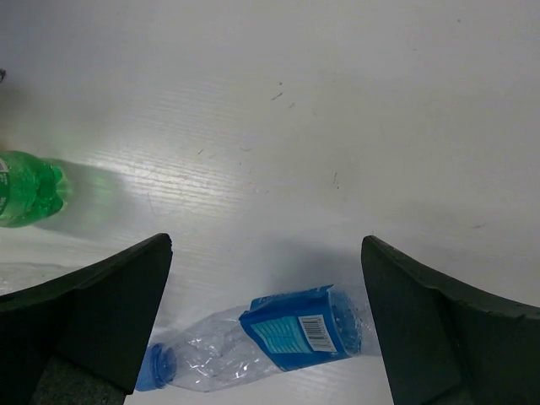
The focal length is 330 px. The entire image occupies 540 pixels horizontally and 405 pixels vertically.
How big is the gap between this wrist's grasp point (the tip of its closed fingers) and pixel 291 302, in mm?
84

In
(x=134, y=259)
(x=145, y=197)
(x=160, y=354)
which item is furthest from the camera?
(x=145, y=197)

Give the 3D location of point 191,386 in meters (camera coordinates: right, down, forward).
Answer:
(-0.072, 0.157, 0.277)

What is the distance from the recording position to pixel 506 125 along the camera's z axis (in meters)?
0.268

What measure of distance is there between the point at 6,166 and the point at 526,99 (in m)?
0.397

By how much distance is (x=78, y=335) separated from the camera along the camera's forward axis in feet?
0.272

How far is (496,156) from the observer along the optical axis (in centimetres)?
26.8

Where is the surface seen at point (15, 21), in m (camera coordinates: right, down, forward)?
(-0.235, -0.160, 0.295)

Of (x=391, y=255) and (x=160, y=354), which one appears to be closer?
(x=391, y=255)

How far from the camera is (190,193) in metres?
0.282

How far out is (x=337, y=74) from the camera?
0.911 ft

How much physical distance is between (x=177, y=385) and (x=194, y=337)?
0.042 m

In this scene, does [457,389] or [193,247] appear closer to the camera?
[457,389]

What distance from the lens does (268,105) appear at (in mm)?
280

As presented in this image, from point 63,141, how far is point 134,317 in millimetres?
242

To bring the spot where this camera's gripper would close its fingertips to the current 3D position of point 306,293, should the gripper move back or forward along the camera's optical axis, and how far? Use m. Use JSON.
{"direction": "forward", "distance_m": 0.073}

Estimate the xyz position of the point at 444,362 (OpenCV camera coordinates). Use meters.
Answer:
(0.038, 0.037, 0.074)

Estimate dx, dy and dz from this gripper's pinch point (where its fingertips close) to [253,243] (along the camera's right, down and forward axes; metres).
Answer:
(-0.014, 0.017, 0.129)

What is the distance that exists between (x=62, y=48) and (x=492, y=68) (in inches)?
14.61

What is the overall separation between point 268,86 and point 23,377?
10.05 inches

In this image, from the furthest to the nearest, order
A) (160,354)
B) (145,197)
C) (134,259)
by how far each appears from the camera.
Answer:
(145,197) → (160,354) → (134,259)

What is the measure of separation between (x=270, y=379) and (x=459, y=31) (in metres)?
0.330

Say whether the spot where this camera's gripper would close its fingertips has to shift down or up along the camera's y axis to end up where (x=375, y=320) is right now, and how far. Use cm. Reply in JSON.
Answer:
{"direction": "down", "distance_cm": 2.7}

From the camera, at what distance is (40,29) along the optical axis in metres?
0.293

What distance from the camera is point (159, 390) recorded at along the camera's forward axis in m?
0.279

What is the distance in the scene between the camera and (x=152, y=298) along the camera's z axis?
5.10 inches

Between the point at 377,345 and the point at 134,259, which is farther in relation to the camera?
the point at 377,345
